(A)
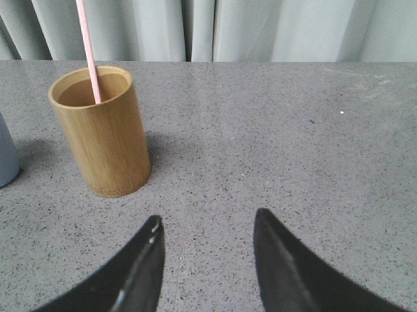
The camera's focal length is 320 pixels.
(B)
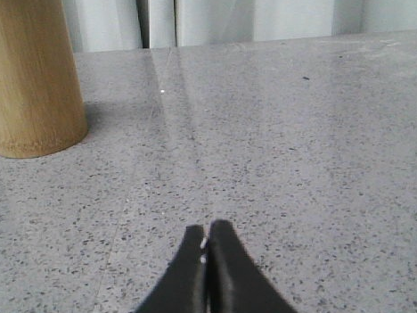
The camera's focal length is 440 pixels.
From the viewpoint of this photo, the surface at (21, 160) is 14 inches away.
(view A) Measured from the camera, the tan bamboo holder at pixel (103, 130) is 12 inches away.
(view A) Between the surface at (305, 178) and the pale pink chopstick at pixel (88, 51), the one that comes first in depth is the pale pink chopstick at pixel (88, 51).
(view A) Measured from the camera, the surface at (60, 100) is 13 inches away.
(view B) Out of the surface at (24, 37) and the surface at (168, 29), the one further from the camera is the surface at (168, 29).
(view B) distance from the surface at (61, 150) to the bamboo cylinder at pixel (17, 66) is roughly 3 inches
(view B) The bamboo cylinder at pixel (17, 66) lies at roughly 13 inches from the camera.
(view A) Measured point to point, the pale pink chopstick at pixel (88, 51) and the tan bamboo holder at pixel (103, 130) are 4 inches apart.
